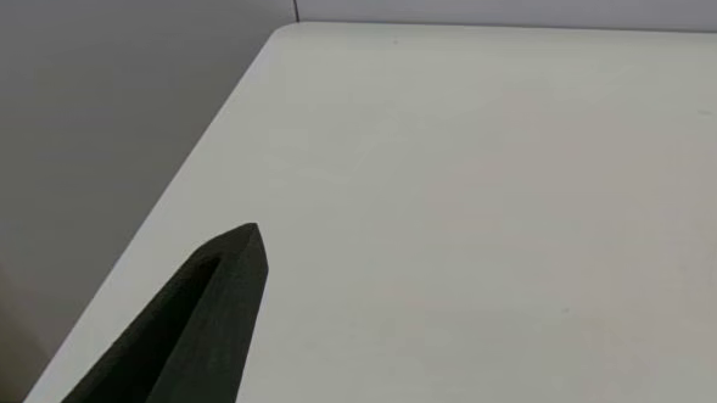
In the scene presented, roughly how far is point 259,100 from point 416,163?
0.15m

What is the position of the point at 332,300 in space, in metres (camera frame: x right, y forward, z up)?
(-0.012, 0.432, -0.054)

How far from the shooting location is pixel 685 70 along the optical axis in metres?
0.63

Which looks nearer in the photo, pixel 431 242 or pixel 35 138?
pixel 431 242

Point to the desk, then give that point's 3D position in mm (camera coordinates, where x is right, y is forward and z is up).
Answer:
(515, 317), at (83, 408, -61)

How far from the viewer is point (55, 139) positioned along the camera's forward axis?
2.945ft

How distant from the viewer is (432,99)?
2.002ft

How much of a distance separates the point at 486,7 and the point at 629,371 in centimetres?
43.3

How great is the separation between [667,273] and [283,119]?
0.989 ft

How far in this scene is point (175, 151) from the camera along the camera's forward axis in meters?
0.88

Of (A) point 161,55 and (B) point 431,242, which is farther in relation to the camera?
(A) point 161,55

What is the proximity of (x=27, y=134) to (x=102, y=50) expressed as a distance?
0.483 feet

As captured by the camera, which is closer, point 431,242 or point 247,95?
point 431,242

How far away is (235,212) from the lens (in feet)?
1.66

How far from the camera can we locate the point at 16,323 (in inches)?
42.98

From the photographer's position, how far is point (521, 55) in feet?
2.19

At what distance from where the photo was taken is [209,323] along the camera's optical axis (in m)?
0.10

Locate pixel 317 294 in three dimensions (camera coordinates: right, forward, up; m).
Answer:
(-0.021, 0.439, -0.051)
